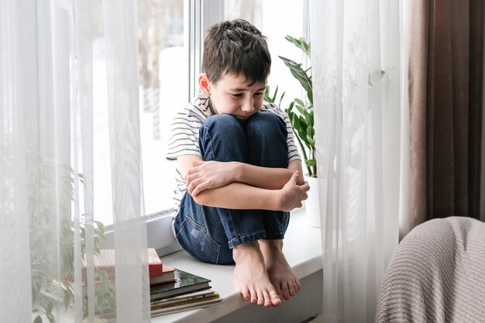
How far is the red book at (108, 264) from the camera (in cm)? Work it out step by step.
Edges: (68, 273), (162, 270)
True span ≈ 17.1 cm
Apparent span = √((162 - 68)² + (273 - 270)²) = 94 px
Focal length ≈ 620 px
Distance = focal length · true span / apparent span = 620 · 17.1 / 94 = 112.8 cm
